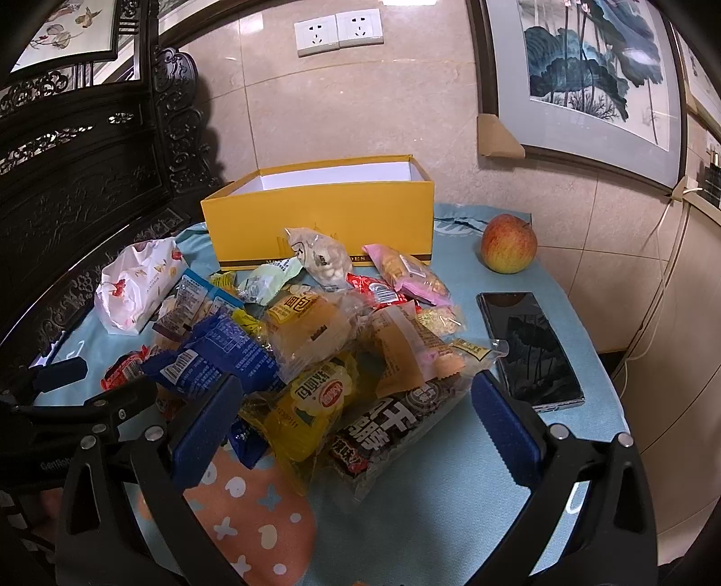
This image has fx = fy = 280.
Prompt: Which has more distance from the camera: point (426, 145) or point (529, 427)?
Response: point (426, 145)

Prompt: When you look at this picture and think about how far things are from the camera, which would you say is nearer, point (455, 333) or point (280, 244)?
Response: point (455, 333)

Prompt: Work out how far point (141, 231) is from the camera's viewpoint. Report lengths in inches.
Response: 16.8

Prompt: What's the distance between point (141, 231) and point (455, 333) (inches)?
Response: 22.9

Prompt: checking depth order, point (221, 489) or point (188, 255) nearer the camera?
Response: point (221, 489)

